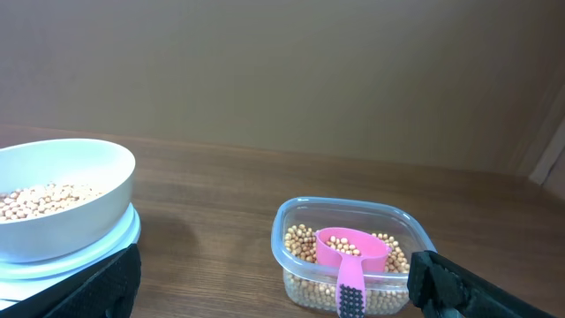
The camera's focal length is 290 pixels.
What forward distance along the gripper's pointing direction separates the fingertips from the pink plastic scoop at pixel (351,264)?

0.117 m

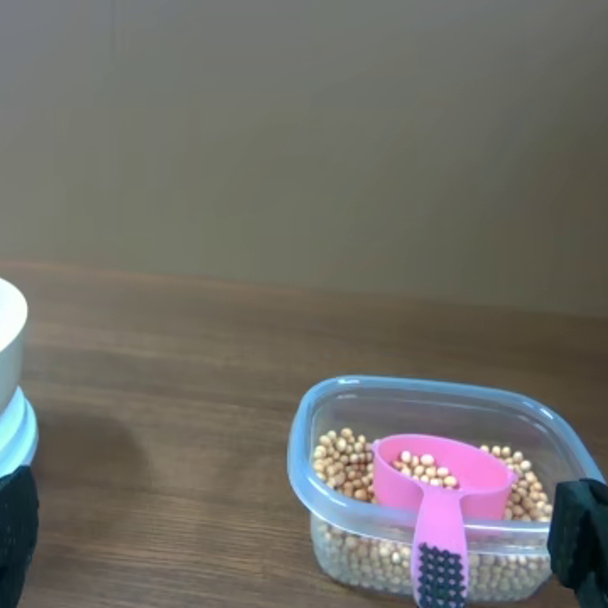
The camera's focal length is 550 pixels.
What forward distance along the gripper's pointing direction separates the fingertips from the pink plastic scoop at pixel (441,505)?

0.117 m

